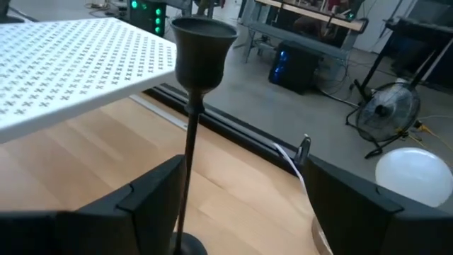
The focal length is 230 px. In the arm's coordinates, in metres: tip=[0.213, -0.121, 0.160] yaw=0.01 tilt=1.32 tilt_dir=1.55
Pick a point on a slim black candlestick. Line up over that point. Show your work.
Slim black candlestick: pixel (189, 142)
Where the gripper would land: below the picture
Error right in the picture ≈ -0.031 m
Error up in the picture ≈ 0.029 m
Picture right, in the arm's axes = (cos(yaw), sin(yaw)) = (cos(0.01), sin(0.01)) = (1.000, 0.010)
Picture up, in the arm's axes = (-sin(yaw), cos(yaw)) = (-0.010, 1.000)
Move = error right × picture right + error up × picture up = -0.031 × (1.000, 0.010) + 0.029 × (-0.010, 1.000) = (-0.031, 0.029) m
Goal = tip + move = (0.213, -0.121) + (-0.031, 0.029) = (0.182, -0.092) m
Distance to move = √((-0.031)² + 0.029²) = 0.042 m
Lined up before moving (within 0.02 m)? 0.042 ≥ 0.02, so no
